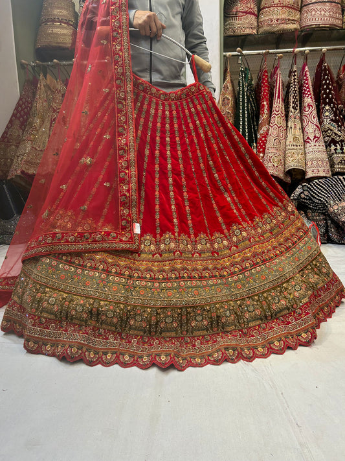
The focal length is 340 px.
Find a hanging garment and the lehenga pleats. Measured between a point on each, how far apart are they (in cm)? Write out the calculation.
Hanging garment: pixel (277, 132), depth ≈ 298.0 cm
Lehenga pleats: pixel (312, 131), depth ≈ 294.8 cm
Difference across the image ≈ 29.3 cm
Depth difference = 298.0 - 294.8 = 3.2 cm
Total distance = √(difference across the image² + depth difference²) = √(29.3² + 3.2²) = 29.5 cm
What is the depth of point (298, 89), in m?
3.048
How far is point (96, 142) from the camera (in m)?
1.774
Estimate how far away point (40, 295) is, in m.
1.570
